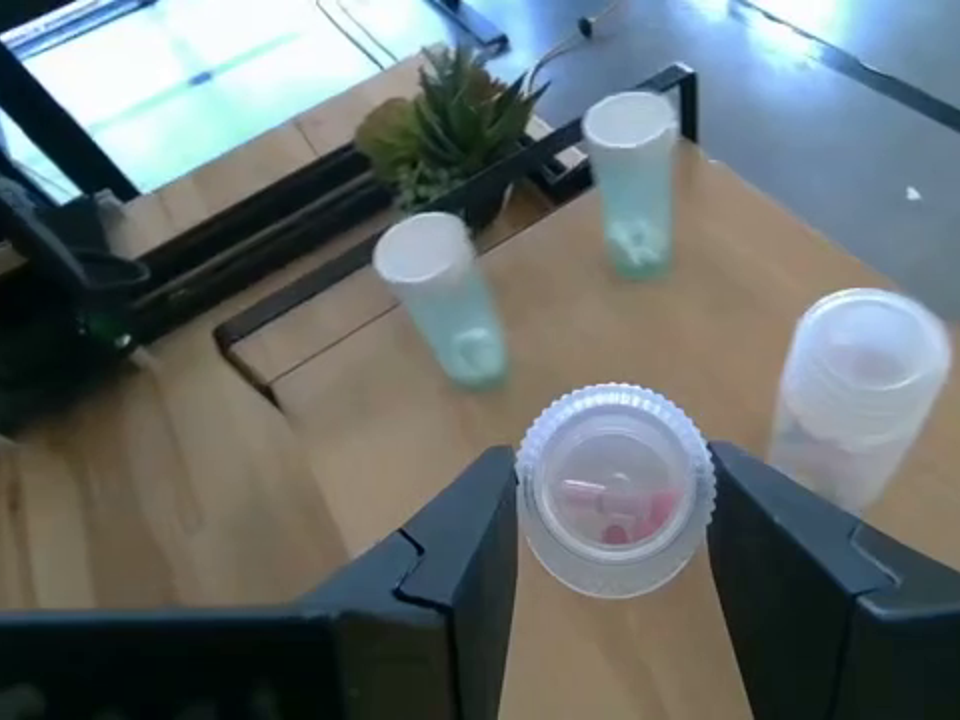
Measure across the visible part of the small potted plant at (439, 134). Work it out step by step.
Actual size ≈ 9.6 cm
Edges: (393, 187), (491, 77)
Size in pixels = √((491 - 393)² + (187 - 77)²) = 147 px
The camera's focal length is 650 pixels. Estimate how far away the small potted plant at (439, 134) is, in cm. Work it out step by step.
Depth = focal length × actual size / size in pixels = 650 × 9.6 / 147 = 42.4 cm
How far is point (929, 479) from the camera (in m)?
0.182
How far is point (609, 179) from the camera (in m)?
0.203
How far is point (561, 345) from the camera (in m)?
0.229
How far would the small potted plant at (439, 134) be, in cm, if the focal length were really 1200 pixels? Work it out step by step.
Depth = focal length × actual size / size in pixels = 1200 × 9.6 / 147 = 78.4 cm
